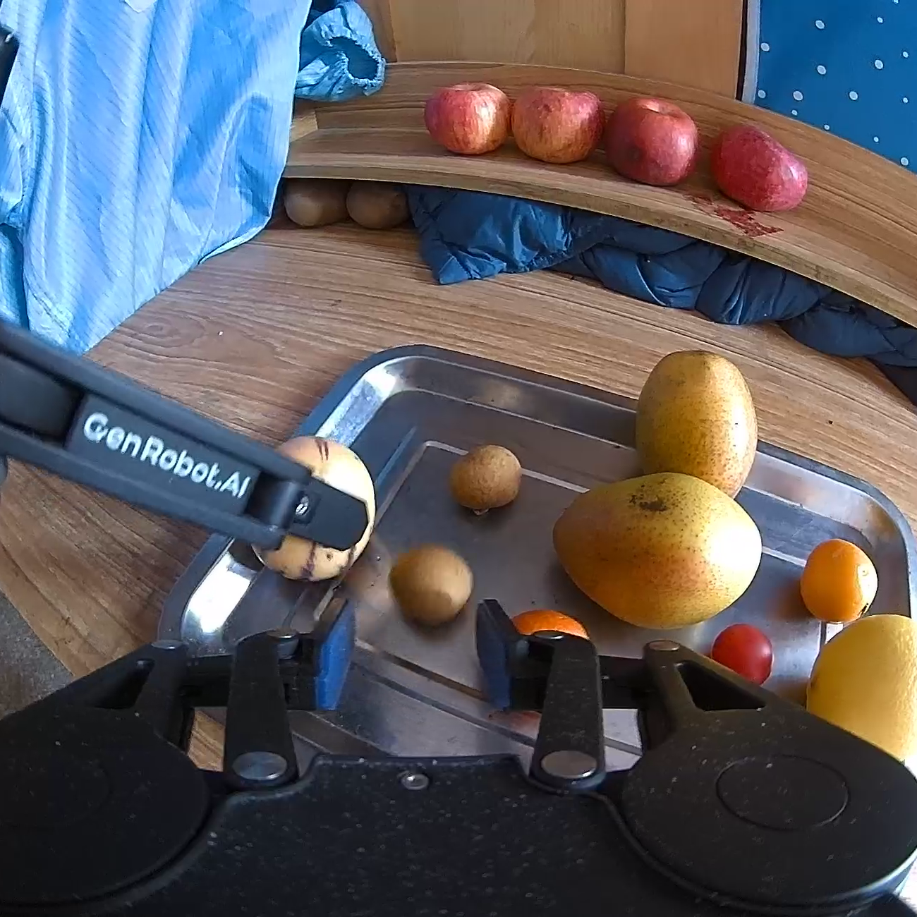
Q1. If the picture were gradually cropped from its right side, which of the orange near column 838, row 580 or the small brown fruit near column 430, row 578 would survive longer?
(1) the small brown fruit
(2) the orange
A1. 1

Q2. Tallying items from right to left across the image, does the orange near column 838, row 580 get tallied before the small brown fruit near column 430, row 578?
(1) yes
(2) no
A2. 1

